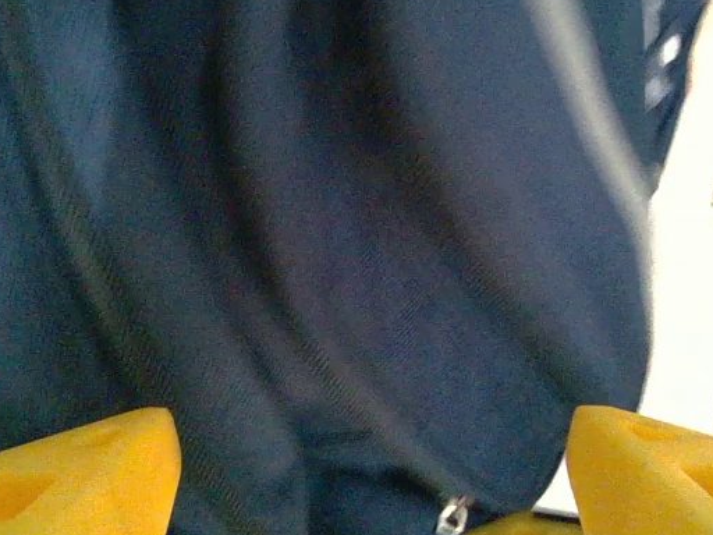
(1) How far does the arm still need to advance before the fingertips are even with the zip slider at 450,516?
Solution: 2.0 in
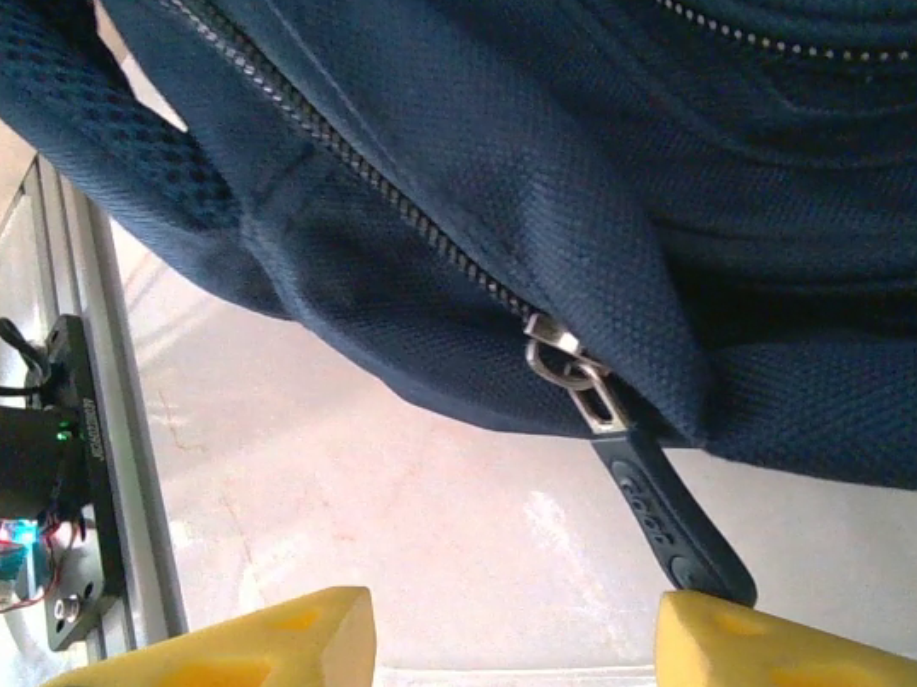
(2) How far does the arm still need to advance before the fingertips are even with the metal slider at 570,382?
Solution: 0.4 in
